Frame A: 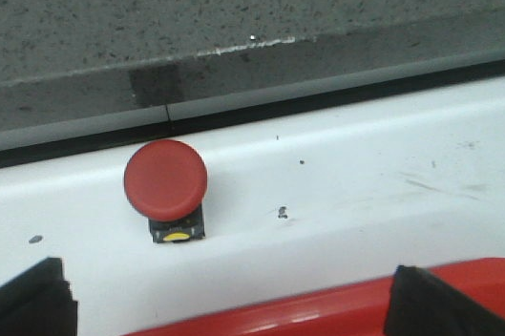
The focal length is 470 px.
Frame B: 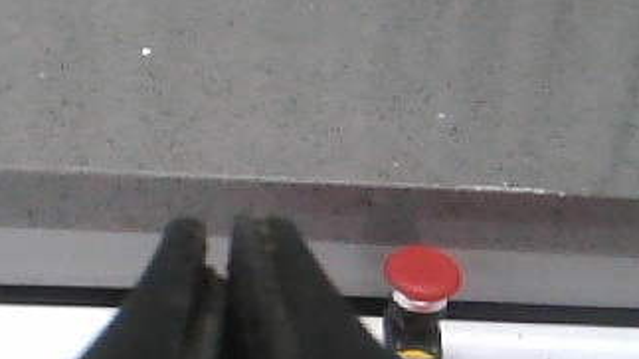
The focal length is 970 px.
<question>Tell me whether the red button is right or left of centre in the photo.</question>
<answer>right</answer>
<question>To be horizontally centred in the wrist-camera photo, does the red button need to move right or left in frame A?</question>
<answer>right</answer>
